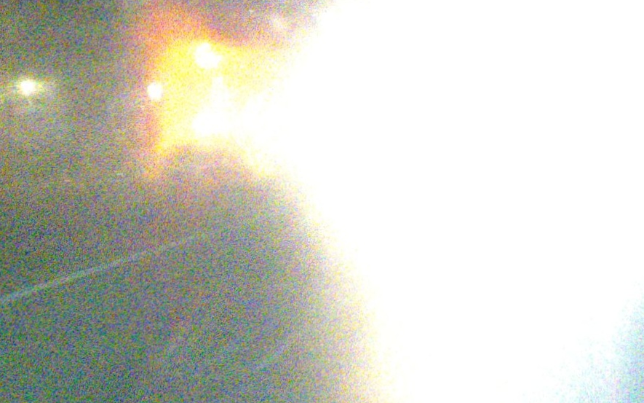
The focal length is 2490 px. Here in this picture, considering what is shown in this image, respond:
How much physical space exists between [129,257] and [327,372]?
715cm

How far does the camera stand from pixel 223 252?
69.8 ft

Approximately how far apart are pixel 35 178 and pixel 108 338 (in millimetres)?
17887

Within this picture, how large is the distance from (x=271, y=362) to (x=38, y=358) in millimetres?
1214

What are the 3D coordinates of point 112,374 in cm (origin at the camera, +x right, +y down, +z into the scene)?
(-106, 86, 1271)

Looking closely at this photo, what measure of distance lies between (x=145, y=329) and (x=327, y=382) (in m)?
2.43

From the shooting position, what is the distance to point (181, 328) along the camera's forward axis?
14791 millimetres

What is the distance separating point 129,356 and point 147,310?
226cm

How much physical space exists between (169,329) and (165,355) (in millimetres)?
1120

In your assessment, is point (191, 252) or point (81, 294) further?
point (191, 252)

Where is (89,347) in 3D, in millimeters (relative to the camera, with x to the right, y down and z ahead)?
(-1277, 797, 13834)

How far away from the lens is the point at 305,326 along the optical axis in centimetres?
1505

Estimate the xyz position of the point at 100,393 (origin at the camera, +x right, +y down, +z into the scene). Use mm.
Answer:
(-1014, 875, 11572)

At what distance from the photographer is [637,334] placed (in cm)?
1475

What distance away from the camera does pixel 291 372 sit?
12578 mm

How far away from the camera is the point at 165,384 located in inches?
471

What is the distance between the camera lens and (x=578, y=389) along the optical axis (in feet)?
40.2

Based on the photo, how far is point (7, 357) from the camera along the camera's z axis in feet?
42.1

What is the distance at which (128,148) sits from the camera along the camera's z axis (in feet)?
123
